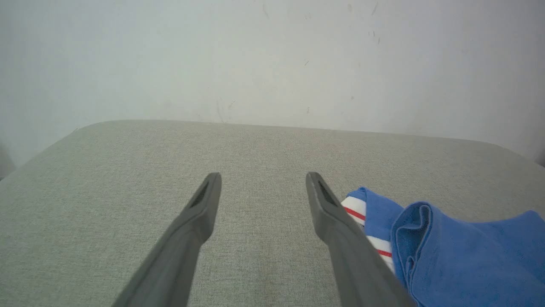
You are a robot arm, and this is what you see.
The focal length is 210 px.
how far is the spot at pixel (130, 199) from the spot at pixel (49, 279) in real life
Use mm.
97 millimetres
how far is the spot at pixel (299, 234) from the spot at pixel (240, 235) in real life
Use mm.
61 millimetres
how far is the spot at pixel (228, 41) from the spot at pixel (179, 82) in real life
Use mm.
175 millimetres
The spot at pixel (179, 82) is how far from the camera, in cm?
About 56.3 centimetres from the camera.
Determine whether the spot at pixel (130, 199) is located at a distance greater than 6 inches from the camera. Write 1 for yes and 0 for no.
1
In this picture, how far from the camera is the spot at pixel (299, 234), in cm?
Looks like 21.8 centimetres.
